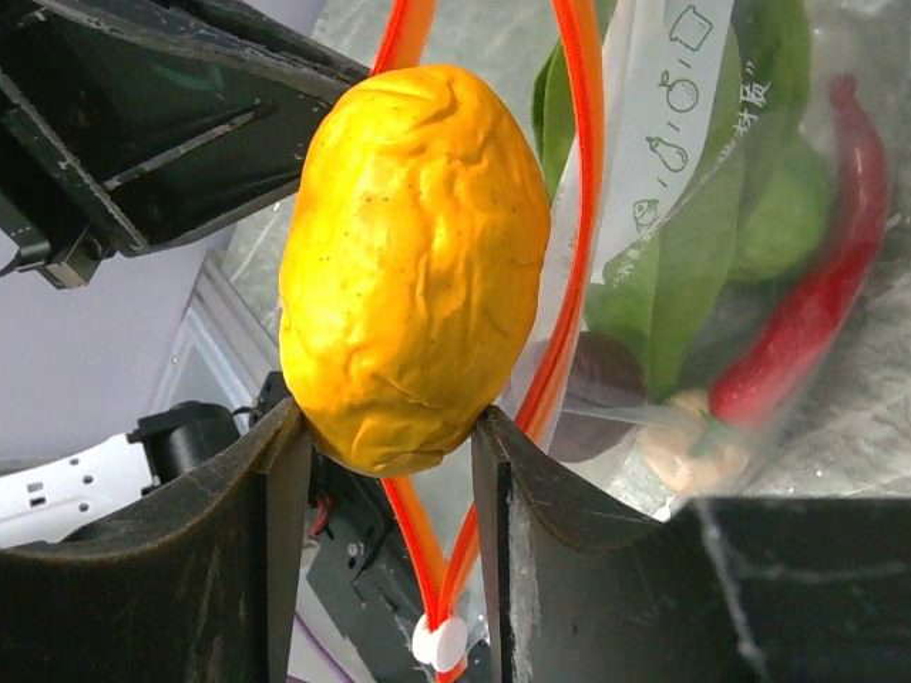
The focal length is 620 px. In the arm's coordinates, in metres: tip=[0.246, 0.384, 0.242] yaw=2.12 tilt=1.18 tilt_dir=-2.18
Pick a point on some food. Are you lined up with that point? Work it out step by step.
Food: at (419, 235)
Where the gripper would land if lowered vertically: (642, 420)
Error right in the image ≈ 0.032 m (measured parallel to the ground, though from here the point appears left of the landing spot)
Error up in the image ≈ 0.033 m
Image right, in the arm's axes = (cos(yaw), sin(yaw)) = (cos(2.12), sin(2.12)) = (-0.522, 0.853)
Image up, in the arm's axes = (-sin(yaw), cos(yaw)) = (-0.853, -0.522)
Move = error right × image right + error up × image up = 0.032 × (-0.522, 0.853) + 0.033 × (-0.853, -0.522) = (-0.045, 0.010) m
Goal = tip + move = (0.246, 0.384) + (-0.045, 0.010) = (0.201, 0.394) m
Distance to move = √((-0.045)² + 0.010²) = 0.046 m
Lined up (within 0.02 m)? 0.046 ≥ 0.02, so no
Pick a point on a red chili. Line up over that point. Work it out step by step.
Red chili: at (757, 383)
Where the gripper would land if lowered vertically: (642, 420)
Error right in the image ≈ 0.033 m
Error up in the image ≈ 0.015 m
Image right, in the arm's axes = (cos(yaw), sin(yaw)) = (cos(2.12), sin(2.12)) = (-0.522, 0.853)
Image up, in the arm's axes = (-sin(yaw), cos(yaw)) = (-0.853, -0.522)
Move = error right × image right + error up × image up = 0.033 × (-0.522, 0.853) + 0.015 × (-0.853, -0.522) = (-0.030, 0.020) m
Goal = tip + move = (0.246, 0.384) + (-0.030, 0.020) = (0.216, 0.404) m
Distance to move = √((-0.030)² + 0.020²) = 0.036 m
Lined up before the move (within 0.02 m)? 0.036 ≥ 0.02, so no
